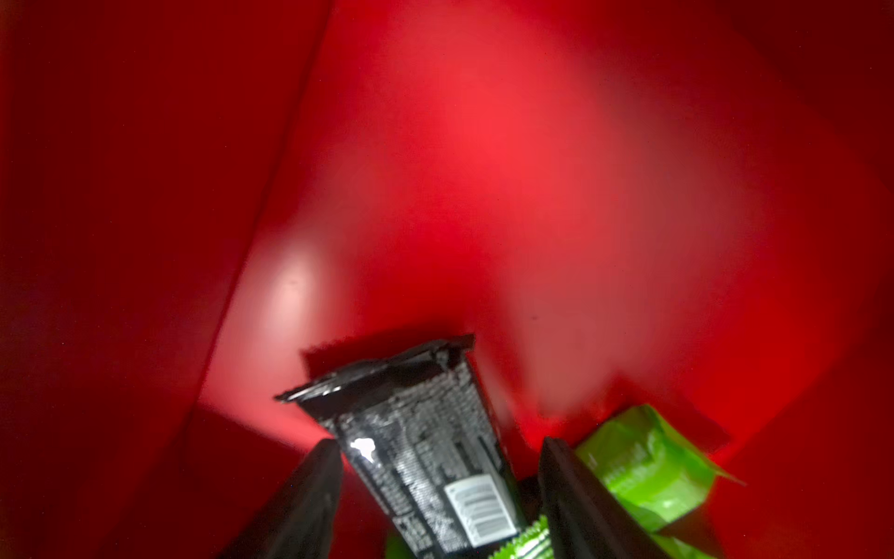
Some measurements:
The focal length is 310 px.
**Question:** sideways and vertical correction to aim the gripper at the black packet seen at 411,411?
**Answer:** Left by 0.8 centimetres; up by 2.2 centimetres.

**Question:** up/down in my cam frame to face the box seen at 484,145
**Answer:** Up.

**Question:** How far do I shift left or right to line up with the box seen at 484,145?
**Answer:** Right by 1.0 centimetres.

